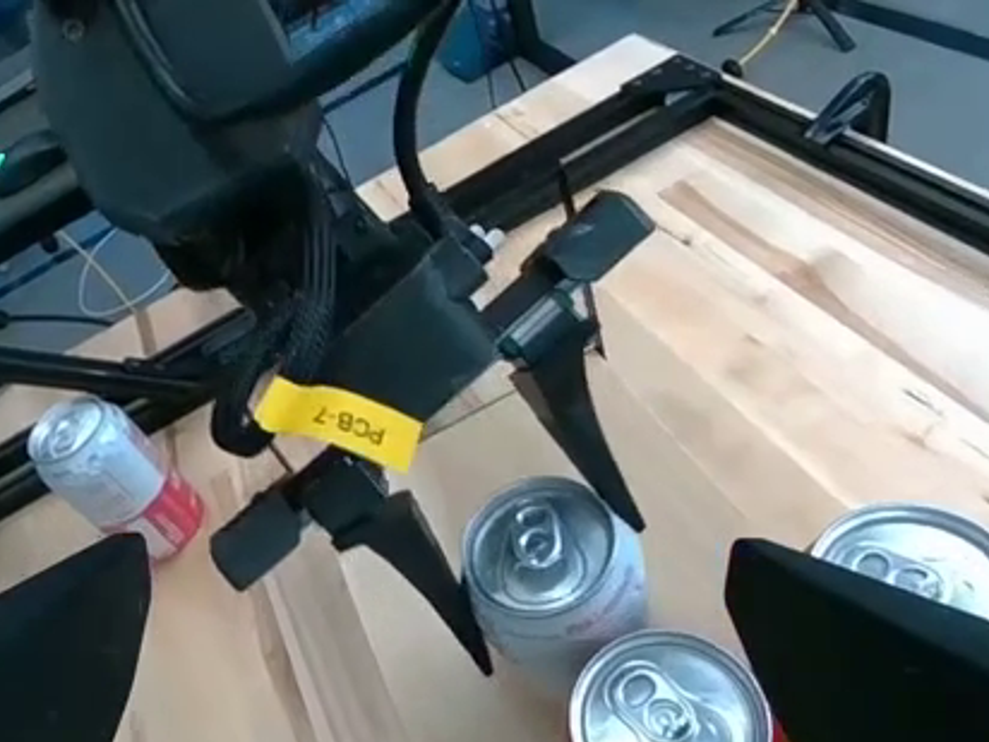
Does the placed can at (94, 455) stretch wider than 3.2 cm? Yes
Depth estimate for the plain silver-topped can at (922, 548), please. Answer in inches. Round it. About 9 in from the camera.
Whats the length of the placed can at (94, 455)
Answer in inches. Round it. I make the placed can at (94, 455) about 5 in.
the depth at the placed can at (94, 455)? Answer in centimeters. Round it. The camera is 48 cm from the placed can at (94, 455).
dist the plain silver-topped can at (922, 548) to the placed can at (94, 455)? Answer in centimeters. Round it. They're about 42 cm apart.
